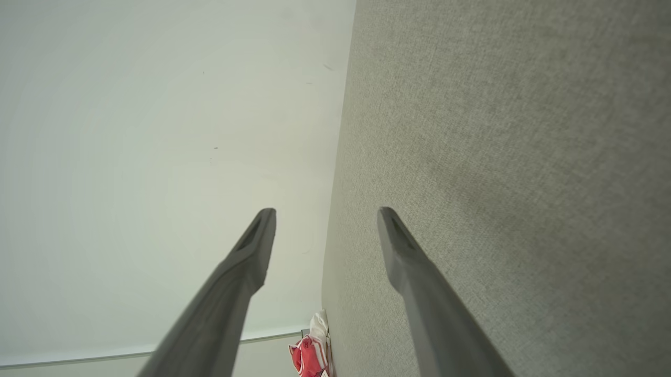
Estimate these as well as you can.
* **range to the garment at (309, 356):** 47.4 cm
* **depth reading for the spot at pixel (576, 170):** 8.4 cm
* **more distant: the spot at pixel (466, 157) or the spot at pixel (108, 87):** The spot at pixel (108, 87)
* **proximity winner the spot at pixel (409, 244) vs the spot at pixel (106, 220):** The spot at pixel (409, 244)
* **nearer the camera, the spot at pixel (420, 93) or the spot at pixel (318, 149):** The spot at pixel (420, 93)
* **3D dist the spot at pixel (106, 220) to the garment at (309, 356):** 58.7 cm
